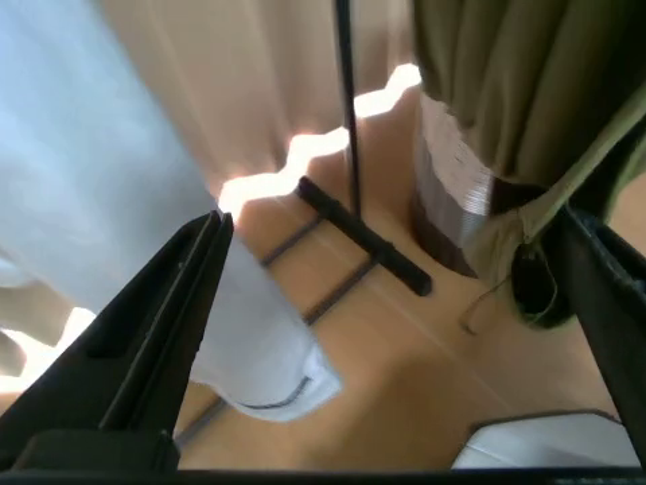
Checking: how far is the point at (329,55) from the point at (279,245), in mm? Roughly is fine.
about 398 millimeters

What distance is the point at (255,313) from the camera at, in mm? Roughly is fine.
about 349 millimeters

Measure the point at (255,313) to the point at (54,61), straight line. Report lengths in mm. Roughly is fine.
about 222 millimeters

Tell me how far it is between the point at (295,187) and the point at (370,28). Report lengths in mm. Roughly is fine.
about 387 millimeters

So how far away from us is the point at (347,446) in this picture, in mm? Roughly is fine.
about 747 millimeters

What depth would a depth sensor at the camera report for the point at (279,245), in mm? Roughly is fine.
about 952 millimeters

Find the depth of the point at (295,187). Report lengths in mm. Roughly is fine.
about 1030 millimeters

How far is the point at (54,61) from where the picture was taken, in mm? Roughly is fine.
about 167 millimeters

